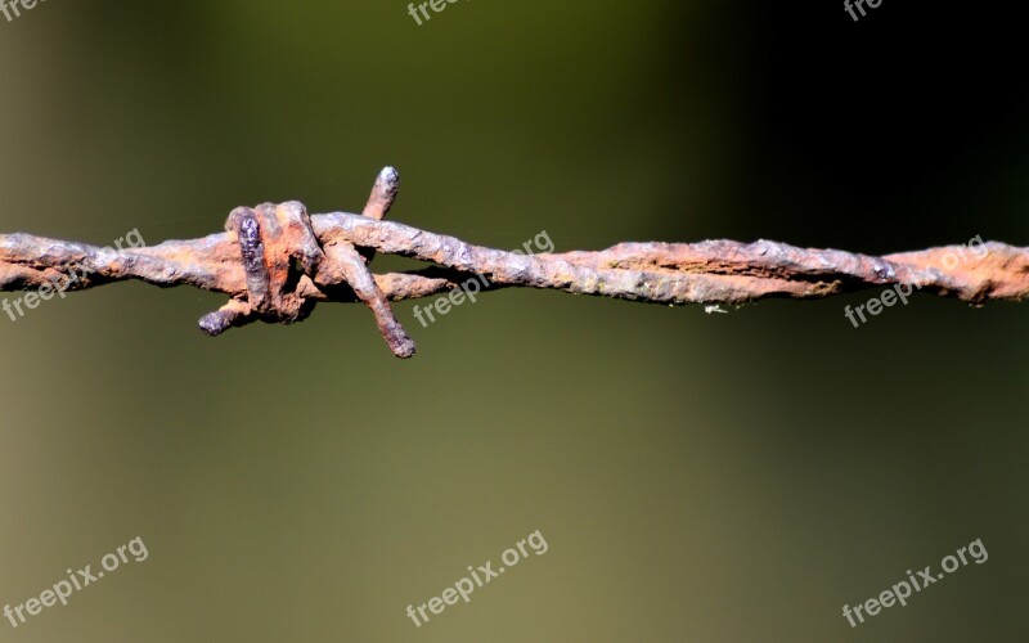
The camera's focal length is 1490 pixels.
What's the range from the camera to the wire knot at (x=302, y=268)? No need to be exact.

14 cm

